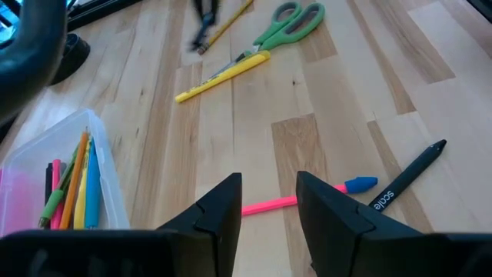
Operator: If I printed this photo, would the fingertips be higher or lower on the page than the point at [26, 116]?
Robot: lower
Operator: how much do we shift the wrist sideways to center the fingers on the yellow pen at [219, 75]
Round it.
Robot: left 5 centimetres
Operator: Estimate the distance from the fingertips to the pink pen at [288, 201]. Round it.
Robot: roughly 11 centimetres
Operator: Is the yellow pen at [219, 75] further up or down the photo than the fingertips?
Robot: up
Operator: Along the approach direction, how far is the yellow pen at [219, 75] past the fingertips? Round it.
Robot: roughly 24 centimetres
